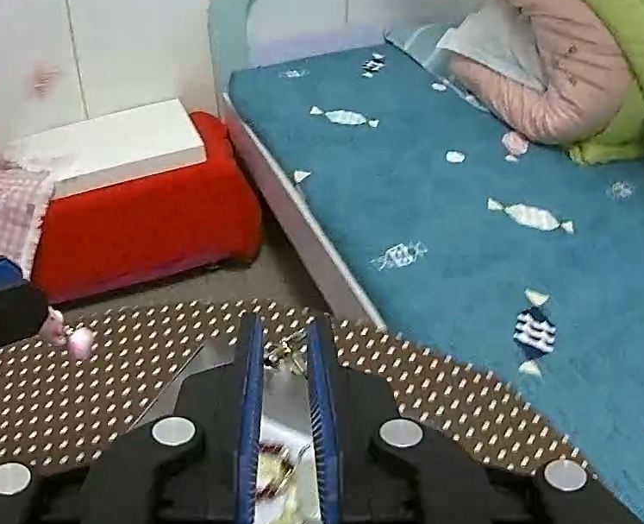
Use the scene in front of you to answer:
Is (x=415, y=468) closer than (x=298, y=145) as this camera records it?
Yes

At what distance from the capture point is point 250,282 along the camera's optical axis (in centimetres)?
141.6

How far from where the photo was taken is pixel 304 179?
106.1 cm

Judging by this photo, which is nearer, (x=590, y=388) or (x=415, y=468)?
(x=415, y=468)

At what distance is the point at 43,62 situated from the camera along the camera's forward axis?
3.907ft

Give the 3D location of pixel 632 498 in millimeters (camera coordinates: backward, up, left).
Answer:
(-535, -304, -387)

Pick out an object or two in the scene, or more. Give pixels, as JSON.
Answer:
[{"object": "small metallic trinket", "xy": [283, 351]}]

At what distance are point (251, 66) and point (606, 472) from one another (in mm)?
1319

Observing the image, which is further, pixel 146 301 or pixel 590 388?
pixel 146 301

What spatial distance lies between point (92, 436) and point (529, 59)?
1189 millimetres

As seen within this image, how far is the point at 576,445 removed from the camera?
60.5cm

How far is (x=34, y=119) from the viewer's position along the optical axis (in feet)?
4.178

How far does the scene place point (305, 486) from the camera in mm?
287

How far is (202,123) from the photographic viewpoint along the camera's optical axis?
4.606 feet

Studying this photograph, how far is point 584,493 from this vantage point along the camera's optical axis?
0.062 m

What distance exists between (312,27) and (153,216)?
0.720m

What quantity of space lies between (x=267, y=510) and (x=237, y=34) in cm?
132.8

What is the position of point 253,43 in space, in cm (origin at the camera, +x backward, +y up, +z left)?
(-139.7, 60.9, 18.7)
